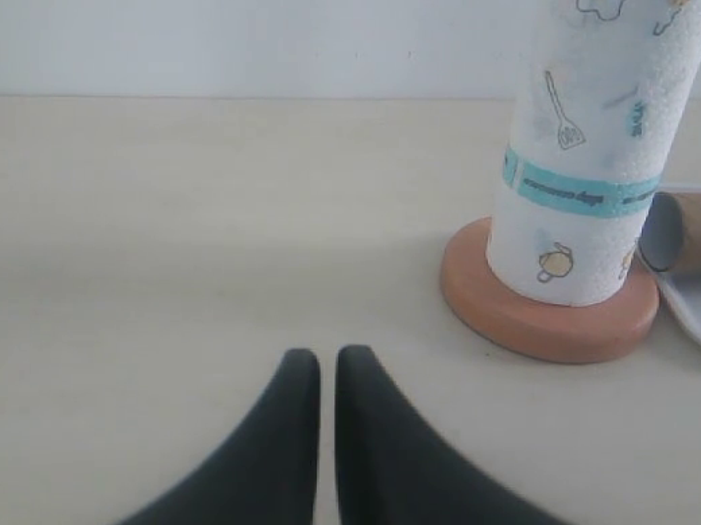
<question>What distance is point x=642, y=358 from the camera at in inches? Digits only.</question>
<answer>15.3</answer>
<question>7 inches: is point x=635, y=24 farther than that from the camera?</question>
<answer>yes</answer>
<question>Tell me the distance from the viewpoint to point x=181, y=152. (Unit: inches) Digits only.</question>
<answer>22.4</answer>
